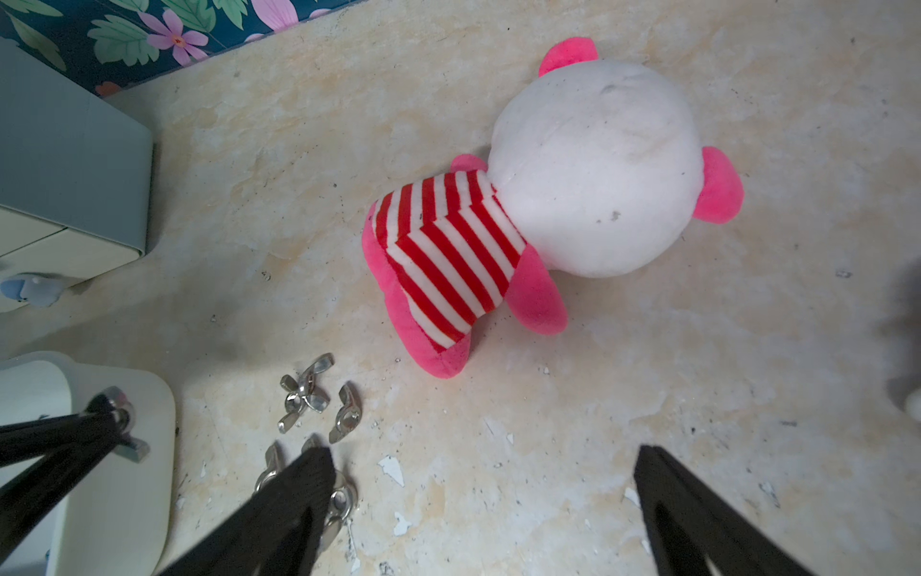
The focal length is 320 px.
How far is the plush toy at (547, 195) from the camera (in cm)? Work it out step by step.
Physical size: about 16.8 cm
Edge pixels: (385, 303), (686, 104)
Size in pixels = sqrt((686 - 385)^2 + (303 - 104)^2) = 361 px
Depth = focal length * physical size / size in pixels = 320 * 16.8 / 361 = 14.9 cm
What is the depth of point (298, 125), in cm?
29.9
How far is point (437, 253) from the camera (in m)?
0.16
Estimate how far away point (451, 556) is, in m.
0.18
